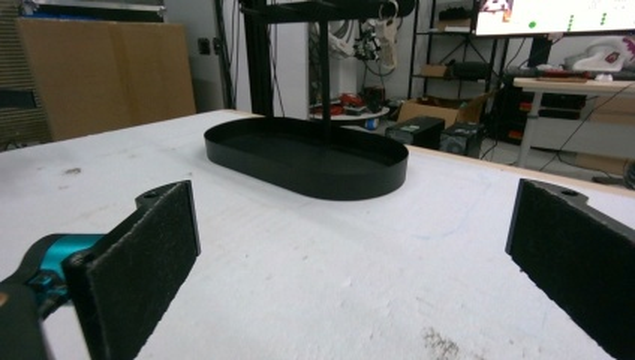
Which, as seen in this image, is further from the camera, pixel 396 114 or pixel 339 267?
pixel 396 114

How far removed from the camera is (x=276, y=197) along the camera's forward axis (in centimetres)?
33.4

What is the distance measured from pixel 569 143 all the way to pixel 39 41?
8.381 ft

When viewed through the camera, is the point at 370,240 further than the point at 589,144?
No

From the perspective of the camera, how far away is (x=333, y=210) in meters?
0.307

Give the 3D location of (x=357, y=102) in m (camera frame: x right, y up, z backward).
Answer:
(0.334, 0.638, -2.709)

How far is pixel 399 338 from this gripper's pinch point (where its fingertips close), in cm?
10.7

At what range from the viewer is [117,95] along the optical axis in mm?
1469

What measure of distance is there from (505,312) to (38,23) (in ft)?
5.623

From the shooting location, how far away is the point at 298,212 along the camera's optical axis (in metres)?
0.304

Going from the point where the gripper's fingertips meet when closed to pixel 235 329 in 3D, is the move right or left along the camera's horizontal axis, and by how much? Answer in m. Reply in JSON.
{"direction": "left", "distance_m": 0.055}

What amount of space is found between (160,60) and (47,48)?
427mm

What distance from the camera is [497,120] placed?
2.159 metres

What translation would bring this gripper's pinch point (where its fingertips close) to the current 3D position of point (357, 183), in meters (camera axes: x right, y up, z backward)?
(0.031, 0.002, -0.208)

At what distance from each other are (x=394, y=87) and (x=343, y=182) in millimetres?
3135

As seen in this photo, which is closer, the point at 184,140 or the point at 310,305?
the point at 310,305

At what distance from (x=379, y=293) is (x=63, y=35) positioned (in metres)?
1.645

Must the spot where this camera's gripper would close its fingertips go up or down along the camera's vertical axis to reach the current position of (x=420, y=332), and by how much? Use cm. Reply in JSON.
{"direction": "down", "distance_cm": 7.7}

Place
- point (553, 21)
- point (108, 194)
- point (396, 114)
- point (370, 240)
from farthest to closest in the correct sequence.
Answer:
point (396, 114), point (553, 21), point (108, 194), point (370, 240)

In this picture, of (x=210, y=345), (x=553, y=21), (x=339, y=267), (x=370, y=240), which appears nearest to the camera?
(x=210, y=345)

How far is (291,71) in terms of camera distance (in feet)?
6.550

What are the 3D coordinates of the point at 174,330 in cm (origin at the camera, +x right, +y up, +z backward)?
(-8.1, -8.6, -18.3)

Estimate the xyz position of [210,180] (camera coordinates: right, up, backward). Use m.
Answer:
(-0.122, -0.001, -0.371)

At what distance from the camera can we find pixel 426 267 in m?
0.227

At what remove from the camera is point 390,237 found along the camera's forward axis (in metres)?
0.264

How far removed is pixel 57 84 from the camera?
1323 mm

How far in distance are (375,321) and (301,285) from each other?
0.053 meters
